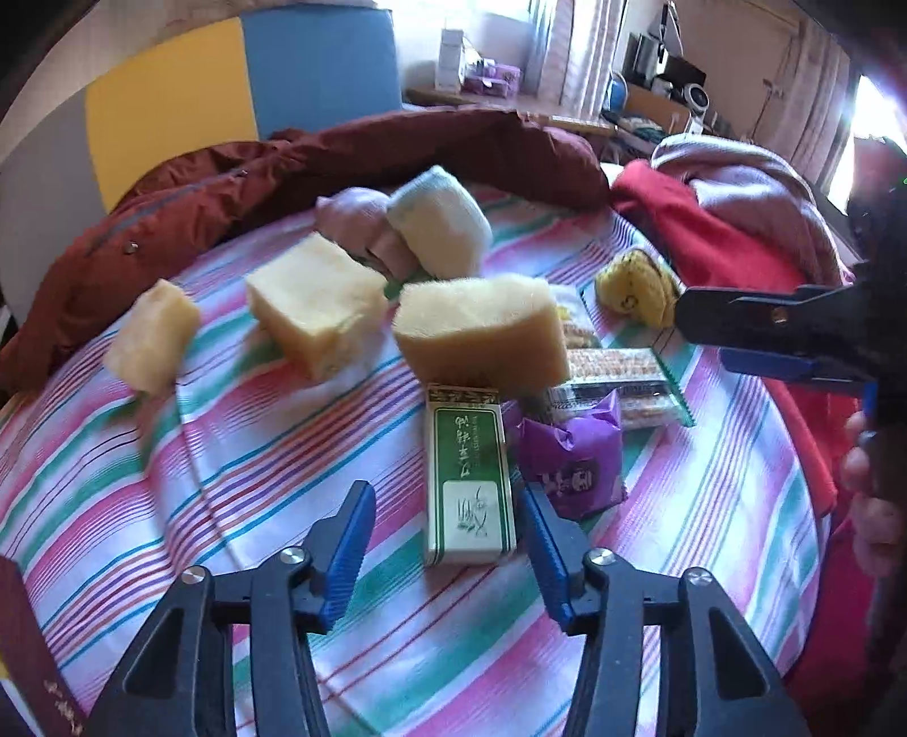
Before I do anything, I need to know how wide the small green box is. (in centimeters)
3.0 centimetres
